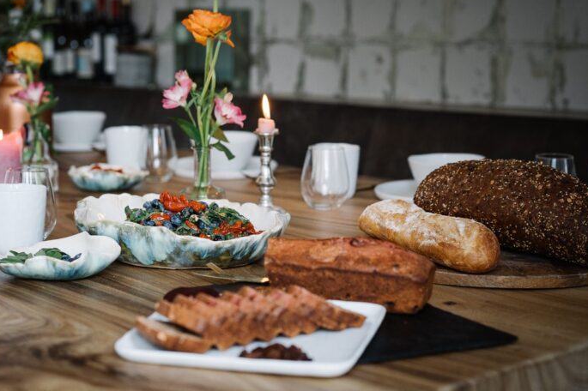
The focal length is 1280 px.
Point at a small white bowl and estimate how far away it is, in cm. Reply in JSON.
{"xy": [62, 268], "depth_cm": 160.9}
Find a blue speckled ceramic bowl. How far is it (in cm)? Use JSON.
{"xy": [172, 243], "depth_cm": 166.6}
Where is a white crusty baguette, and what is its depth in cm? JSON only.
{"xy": [433, 236], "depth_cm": 167.6}
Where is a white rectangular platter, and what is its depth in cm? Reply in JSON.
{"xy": [313, 345], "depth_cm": 138.3}
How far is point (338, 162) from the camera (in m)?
2.054
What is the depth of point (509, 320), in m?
1.502
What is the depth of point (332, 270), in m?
1.514
